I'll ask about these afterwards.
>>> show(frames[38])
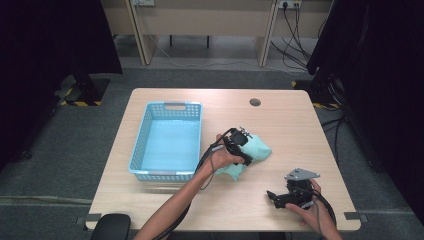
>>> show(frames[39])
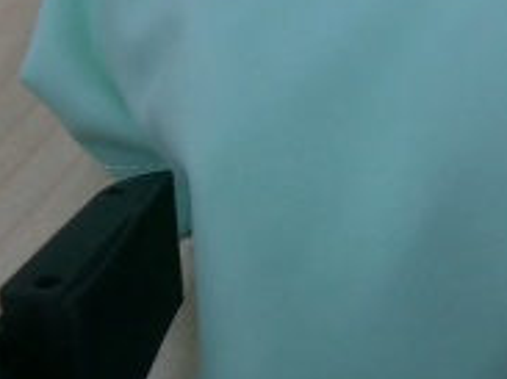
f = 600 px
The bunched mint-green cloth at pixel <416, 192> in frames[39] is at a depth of 6 centimeters.
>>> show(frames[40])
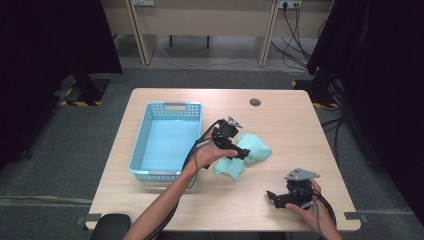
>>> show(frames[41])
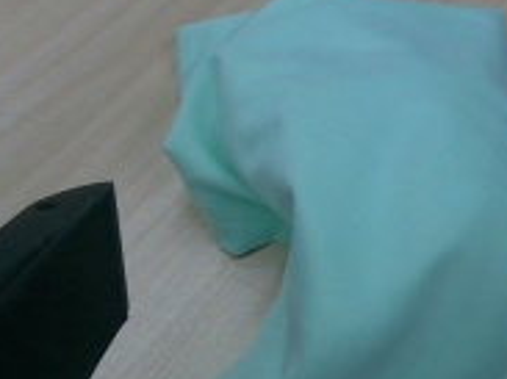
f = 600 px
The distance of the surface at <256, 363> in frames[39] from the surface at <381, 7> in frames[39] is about 4 centimeters.
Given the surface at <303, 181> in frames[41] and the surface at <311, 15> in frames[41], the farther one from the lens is the surface at <311, 15> in frames[41].
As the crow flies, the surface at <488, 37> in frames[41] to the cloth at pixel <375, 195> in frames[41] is 9 centimeters.
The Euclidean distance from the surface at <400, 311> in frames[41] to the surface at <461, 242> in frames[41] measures 2 centimeters.
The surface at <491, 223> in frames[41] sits 12 centimeters from the camera.
